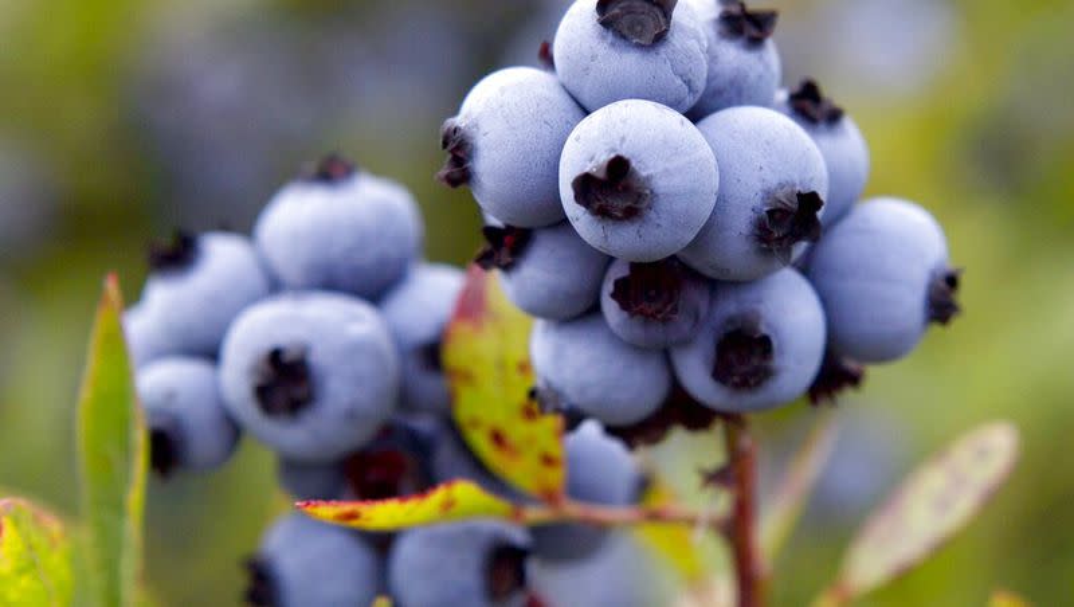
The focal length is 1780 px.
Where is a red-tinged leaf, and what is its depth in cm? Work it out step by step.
Position in the image: (500, 390)
Edge pixels: (470, 269), (534, 494)
Size in pixels = sqrt((534 - 470)^2 + (494 - 269)^2) = 234 px
Real size ≈ 1.4 cm
Depth = focal length * real size / size in pixels = 1780 * 1.4 / 234 = 10.6 cm
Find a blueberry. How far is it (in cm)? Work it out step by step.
Position in the image: (310, 374)
Edge pixels: (220, 359), (398, 388)
Size in pixels = sqrt((398 - 220)^2 + (388 - 359)^2) = 180 px
Real size ≈ 1.1 cm
Depth = focal length * real size / size in pixels = 1780 * 1.1 / 180 = 10.9 cm
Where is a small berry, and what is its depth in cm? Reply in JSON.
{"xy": [638, 180], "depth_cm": 8.5}
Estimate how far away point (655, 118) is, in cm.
8.6
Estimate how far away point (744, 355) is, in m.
0.092
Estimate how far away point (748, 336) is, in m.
0.092
